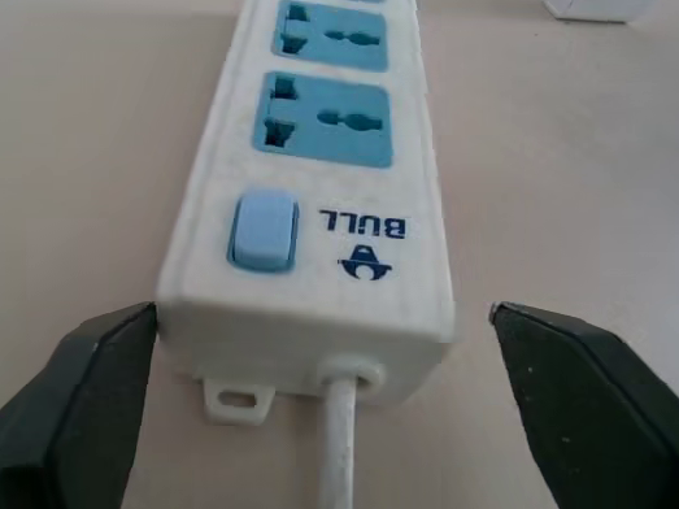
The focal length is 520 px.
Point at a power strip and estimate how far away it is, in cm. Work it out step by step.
Pixel: (308, 247)
Opposite edges: (156, 290), (447, 257)
Size in the image = √((447 − 156)² + (290 − 257)²) = 293 px
Real size ≈ 5.7 cm
Depth = focal length × real size / size in the image = 520 × 5.7 / 293 = 10.1 cm
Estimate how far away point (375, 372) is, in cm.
10.1
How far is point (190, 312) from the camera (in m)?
0.093
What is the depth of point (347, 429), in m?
0.099
